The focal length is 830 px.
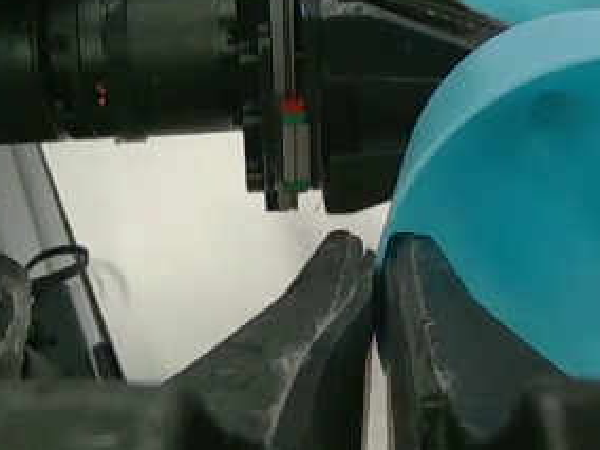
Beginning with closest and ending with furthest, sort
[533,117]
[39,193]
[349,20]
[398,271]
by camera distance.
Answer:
1. [398,271]
2. [533,117]
3. [349,20]
4. [39,193]

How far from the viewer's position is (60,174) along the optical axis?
0.613 m

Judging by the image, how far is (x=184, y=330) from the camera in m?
0.499

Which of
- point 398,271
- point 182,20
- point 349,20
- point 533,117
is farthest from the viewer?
point 182,20

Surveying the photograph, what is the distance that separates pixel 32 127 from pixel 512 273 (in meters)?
0.157

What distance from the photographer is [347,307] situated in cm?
10.7

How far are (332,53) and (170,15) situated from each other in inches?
2.05

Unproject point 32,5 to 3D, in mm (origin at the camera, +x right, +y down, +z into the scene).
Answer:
(-75, -63, 240)

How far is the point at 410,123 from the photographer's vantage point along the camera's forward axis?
238 mm

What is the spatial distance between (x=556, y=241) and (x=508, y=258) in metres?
0.011

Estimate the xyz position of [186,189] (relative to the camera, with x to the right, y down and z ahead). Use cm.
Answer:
(-7.4, -2.5, 56.2)

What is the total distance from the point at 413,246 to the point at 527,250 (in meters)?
0.047

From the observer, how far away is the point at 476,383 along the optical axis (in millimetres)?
82

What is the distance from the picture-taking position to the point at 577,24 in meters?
0.138

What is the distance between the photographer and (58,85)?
9.70 inches

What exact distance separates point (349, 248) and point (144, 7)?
13.7 centimetres

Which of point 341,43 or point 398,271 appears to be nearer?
point 398,271

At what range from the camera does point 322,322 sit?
0.101 metres

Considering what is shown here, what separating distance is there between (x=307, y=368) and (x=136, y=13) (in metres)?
0.178

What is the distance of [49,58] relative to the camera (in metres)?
0.243

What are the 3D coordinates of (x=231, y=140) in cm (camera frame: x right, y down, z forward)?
(-4.6, -5.8, 57.2)

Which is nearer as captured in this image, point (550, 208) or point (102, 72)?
point (550, 208)

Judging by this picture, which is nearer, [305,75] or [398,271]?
[398,271]
